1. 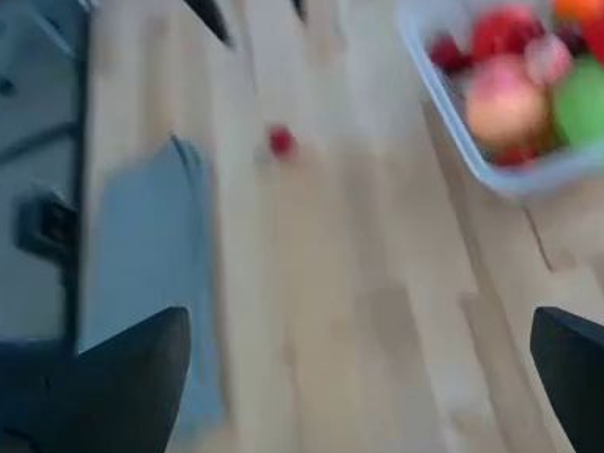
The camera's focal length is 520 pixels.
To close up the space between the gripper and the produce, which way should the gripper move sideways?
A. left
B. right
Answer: B
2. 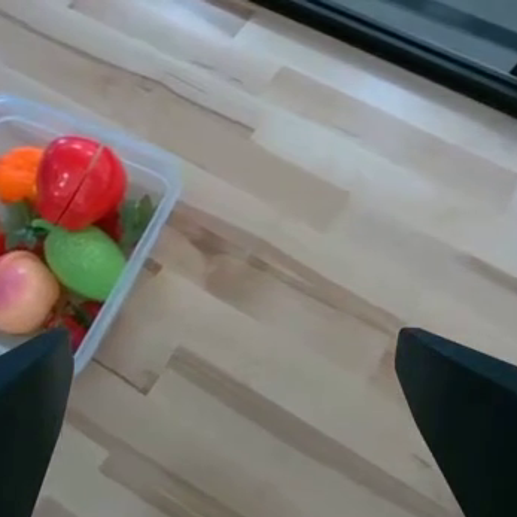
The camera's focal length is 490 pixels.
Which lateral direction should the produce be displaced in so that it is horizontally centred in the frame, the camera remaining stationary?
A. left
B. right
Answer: B
